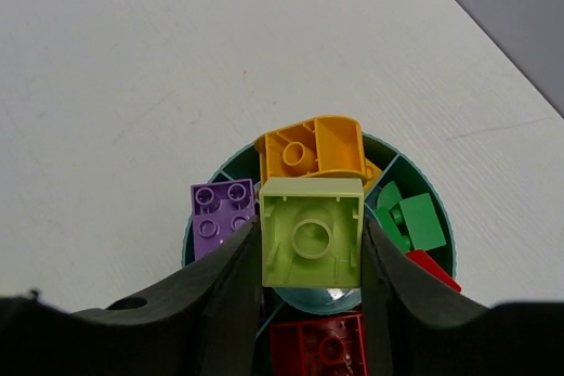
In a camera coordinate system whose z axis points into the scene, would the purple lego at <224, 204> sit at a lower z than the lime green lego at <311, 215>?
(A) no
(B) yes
(A) no
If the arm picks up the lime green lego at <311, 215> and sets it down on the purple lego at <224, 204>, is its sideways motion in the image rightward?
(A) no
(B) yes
(A) no
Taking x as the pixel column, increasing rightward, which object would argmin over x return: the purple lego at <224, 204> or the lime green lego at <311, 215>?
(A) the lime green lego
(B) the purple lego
(B) the purple lego
